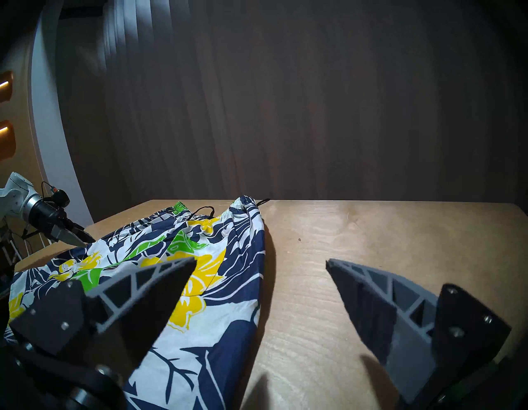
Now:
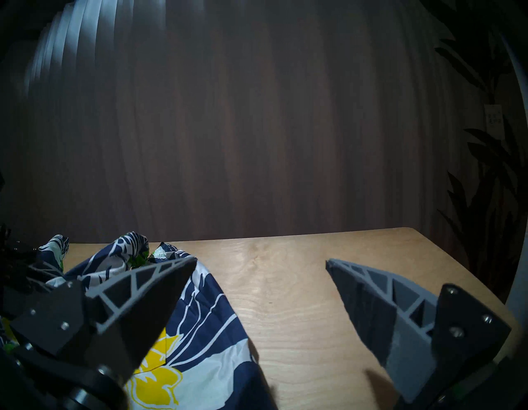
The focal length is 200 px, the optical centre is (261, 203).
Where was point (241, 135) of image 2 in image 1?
[329, 91]
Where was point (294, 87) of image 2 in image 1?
[389, 37]
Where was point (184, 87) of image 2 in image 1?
[267, 45]
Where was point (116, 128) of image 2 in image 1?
[202, 93]
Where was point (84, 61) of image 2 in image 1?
[162, 30]
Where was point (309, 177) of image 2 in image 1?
[406, 138]
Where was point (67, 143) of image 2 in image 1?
[156, 110]
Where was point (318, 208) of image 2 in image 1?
[414, 175]
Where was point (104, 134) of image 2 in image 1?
[190, 99]
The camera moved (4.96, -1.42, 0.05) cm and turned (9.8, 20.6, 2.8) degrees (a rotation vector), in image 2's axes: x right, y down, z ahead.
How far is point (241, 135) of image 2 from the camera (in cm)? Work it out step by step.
Match in image 1: (329, 91)
Lens distortion: small
Corrected for the turn = (329, 91) rotated by (-9.8, -20.6, -2.8) degrees = (248, 135)
Disparity in x = 248 − 241 = 7 px, too small to triangulate
Depth by eye ≈ 96.3 cm
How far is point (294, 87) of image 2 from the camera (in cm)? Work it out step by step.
Match in image 1: (389, 37)
Lens distortion: too large to triangulate
Depth by eye ≈ 86.1 cm
